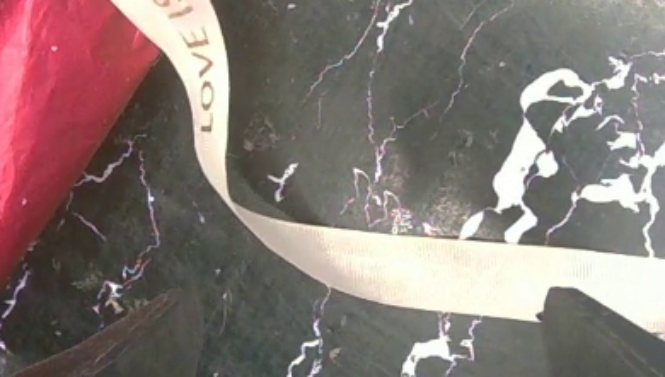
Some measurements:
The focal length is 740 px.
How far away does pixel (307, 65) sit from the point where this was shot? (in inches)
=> 10.1
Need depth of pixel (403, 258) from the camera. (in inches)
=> 10.3
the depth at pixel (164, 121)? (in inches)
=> 10.9
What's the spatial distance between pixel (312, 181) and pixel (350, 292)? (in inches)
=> 1.7
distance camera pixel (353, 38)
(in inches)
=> 9.8
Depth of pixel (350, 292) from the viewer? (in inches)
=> 10.6
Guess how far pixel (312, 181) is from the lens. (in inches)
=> 10.4
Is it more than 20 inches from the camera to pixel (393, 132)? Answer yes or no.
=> No.
